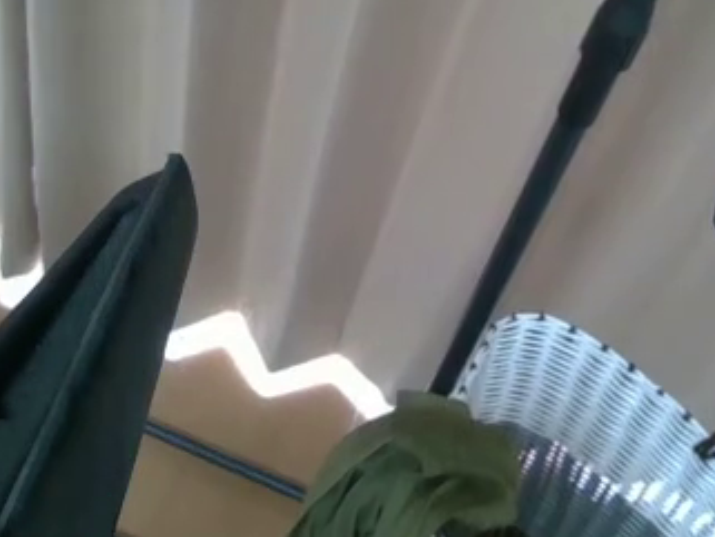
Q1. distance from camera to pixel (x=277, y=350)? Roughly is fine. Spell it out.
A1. One hundred seven centimetres.

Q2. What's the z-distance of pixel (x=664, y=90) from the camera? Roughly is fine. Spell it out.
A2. Seventy-four centimetres.

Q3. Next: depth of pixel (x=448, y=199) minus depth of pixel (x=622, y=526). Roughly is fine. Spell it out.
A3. Eighteen centimetres.

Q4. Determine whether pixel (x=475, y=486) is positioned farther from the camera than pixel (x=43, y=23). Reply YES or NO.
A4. NO.

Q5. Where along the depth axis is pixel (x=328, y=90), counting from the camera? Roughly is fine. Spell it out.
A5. Eighty-two centimetres.

